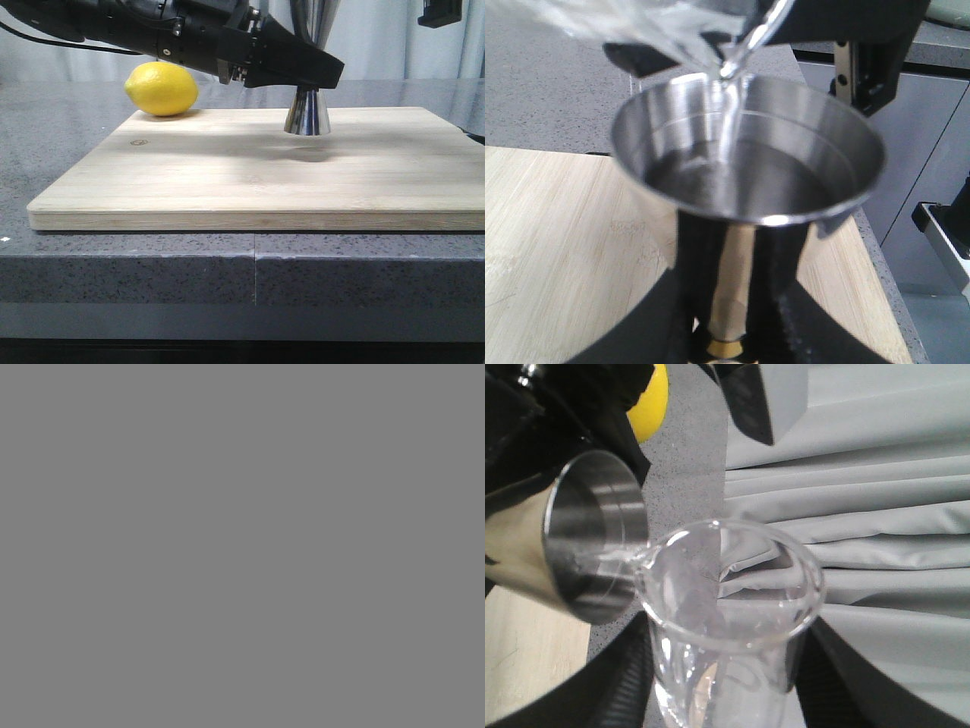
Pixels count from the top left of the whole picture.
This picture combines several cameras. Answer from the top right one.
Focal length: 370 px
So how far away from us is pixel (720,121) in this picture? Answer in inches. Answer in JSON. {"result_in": 4.6}
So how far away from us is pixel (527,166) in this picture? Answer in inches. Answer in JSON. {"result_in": 10.2}
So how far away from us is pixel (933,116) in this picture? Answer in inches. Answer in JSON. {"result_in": 31.9}
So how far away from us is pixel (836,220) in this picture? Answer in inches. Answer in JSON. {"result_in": 2.7}
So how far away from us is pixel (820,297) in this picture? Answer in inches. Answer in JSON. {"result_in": 8.4}
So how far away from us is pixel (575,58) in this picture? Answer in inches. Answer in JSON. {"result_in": 17.9}
